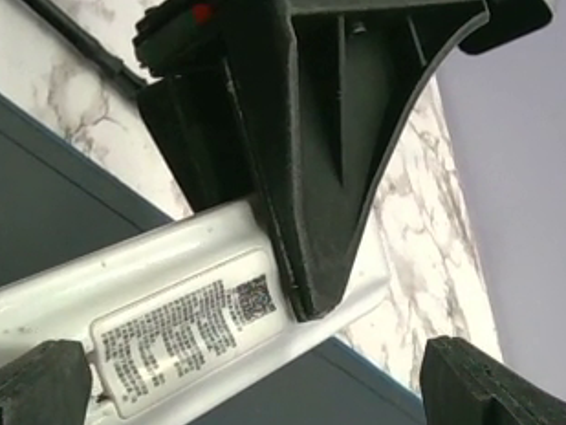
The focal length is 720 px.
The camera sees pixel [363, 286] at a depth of 22.0 centimeters.
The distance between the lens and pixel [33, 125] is 36.7 centimeters.
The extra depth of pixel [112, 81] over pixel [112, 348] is 32.6 centimeters.
